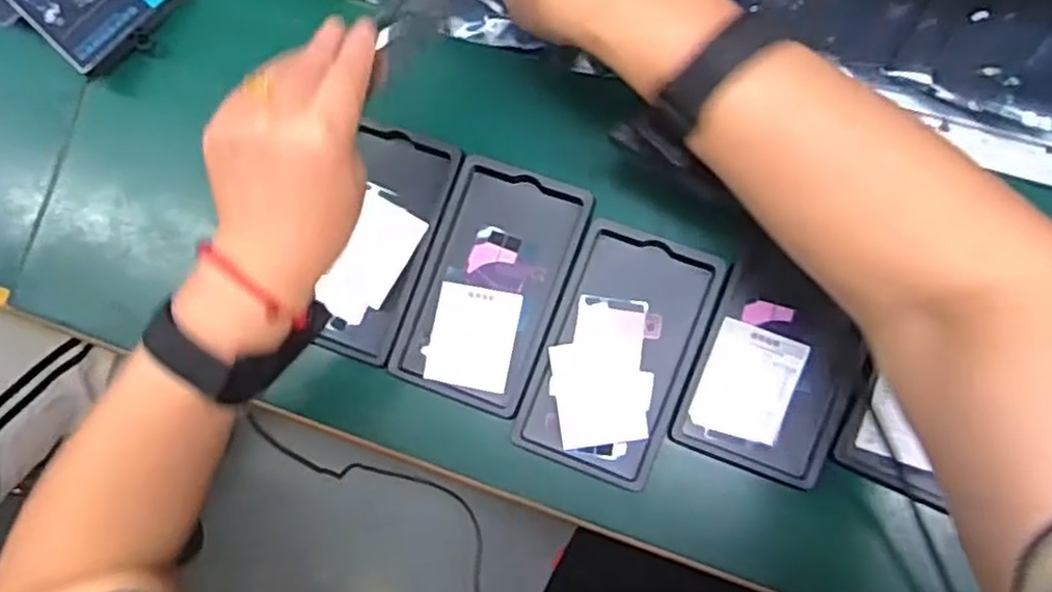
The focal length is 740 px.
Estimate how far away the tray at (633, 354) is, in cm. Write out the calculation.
Edge pixels: (663, 239), (575, 469)
Real size ≈ 16.3 cm
Size in pixels = √((663 − 575)² + (469 − 239)²) = 246 px
Distance = focal length × real size ÷ size in pixels = 740 × 16.3 ÷ 246 = 49.0 cm
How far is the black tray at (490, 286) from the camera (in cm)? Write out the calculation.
Edge pixels: (535, 174), (450, 399)
Real size ≈ 16.3 cm
Size in pixels = √((535 − 450)² + (399 − 174)²) = 241 px
Distance = focal length × real size ÷ size in pixels = 740 × 16.3 ÷ 241 = 50.0 cm
